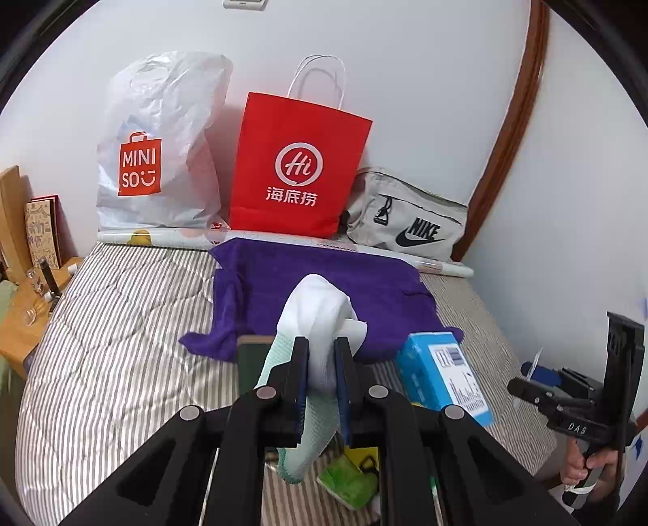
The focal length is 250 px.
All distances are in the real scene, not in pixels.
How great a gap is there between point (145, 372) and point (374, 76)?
68.2 cm

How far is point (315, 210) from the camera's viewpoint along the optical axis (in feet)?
1.587

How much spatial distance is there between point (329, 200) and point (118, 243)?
0.421 meters

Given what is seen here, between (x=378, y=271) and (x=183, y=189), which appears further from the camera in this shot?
(x=378, y=271)

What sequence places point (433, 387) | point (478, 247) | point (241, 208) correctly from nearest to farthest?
point (433, 387) → point (241, 208) → point (478, 247)

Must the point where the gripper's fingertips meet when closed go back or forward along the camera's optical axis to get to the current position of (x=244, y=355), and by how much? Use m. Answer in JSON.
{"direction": "forward", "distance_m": 0.093}

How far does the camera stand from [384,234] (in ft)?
1.720

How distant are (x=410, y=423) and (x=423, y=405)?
0.860 ft

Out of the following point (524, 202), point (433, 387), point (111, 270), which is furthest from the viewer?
point (524, 202)

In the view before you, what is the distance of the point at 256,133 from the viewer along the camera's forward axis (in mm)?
360

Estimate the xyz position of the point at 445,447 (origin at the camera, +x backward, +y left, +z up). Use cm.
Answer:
(-5.1, -3.5, -4.6)

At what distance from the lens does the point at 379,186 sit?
0.501 m

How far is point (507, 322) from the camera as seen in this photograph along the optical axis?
593 mm

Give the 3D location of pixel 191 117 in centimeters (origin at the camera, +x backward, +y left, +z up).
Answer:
(-28.2, 19.6, 25.1)

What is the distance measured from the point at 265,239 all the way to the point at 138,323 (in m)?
0.250

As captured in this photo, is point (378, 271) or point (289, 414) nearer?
point (289, 414)

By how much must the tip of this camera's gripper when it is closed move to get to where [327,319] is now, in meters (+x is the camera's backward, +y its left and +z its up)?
(0.003, -0.004, 0.015)

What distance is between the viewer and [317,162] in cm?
41.7

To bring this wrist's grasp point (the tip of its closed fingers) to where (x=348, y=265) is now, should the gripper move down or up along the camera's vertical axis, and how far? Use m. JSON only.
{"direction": "up", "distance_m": 0.065}

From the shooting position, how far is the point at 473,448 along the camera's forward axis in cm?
4.8

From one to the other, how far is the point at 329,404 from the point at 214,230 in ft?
1.236

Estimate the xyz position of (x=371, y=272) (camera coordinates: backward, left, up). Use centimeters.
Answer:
(-48.1, -10.0, 1.8)

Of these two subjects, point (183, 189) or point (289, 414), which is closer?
point (289, 414)

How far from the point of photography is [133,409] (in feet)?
0.604

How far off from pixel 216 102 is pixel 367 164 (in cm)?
39.1

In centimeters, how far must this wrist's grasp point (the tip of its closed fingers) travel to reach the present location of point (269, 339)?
12.7

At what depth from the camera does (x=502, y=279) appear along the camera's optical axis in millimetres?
620
